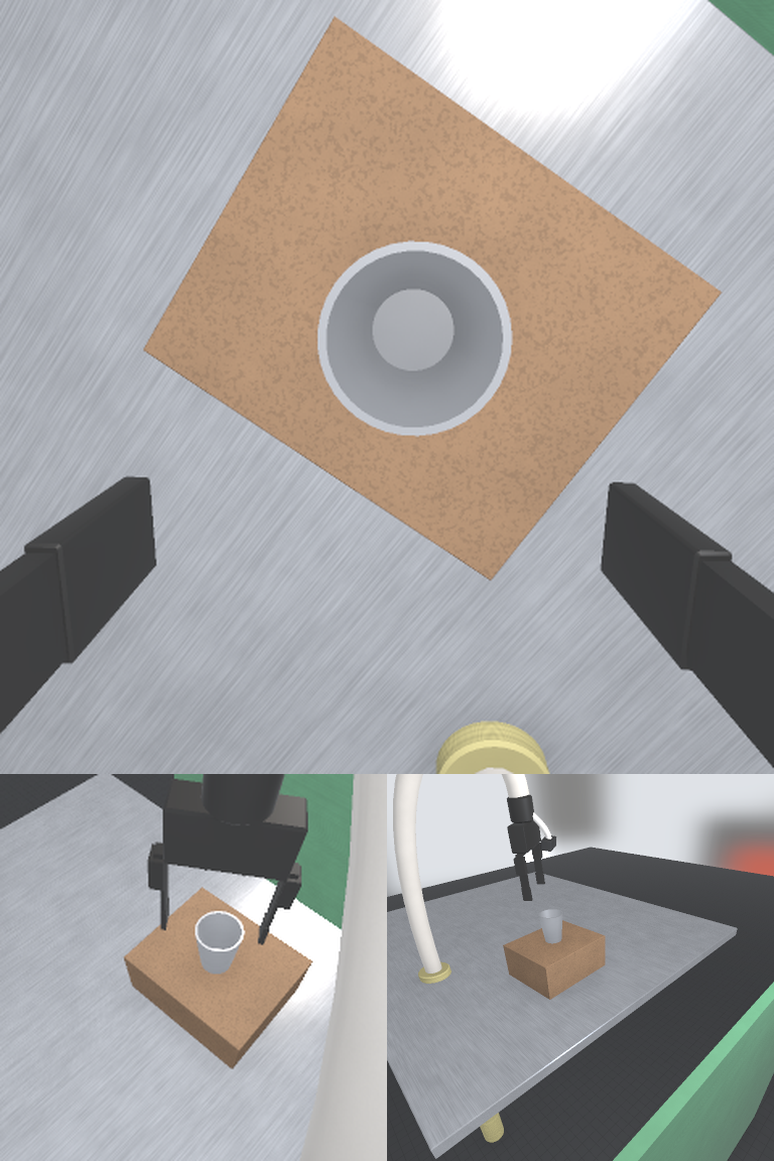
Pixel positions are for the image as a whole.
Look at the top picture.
### As seen in the photo, which lies farther from the camera: the surface at column 366, row 761 or the box near column 469, row 195?
The surface at column 366, row 761

### Guess how far the cup near column 415, row 337 is from the lens.
Approx. 24 centimeters

### How far off is the surface at column 558, row 610 from whoever took this picture?
Approx. 37 centimeters

### Tell me the distance from the viewpoint to the surface at column 78, row 260.
Approx. 34 centimeters

### What is the Euclidean distance between the box near column 469, row 195 and the cup near column 415, row 337?
Approx. 7 centimeters

### Not the pixel distance, the real one: how far is the surface at column 78, row 260 from the surface at column 366, row 761?
Approx. 46 centimeters

### What's the camera depth reading for the surface at column 460, row 167?
Approx. 23 centimeters

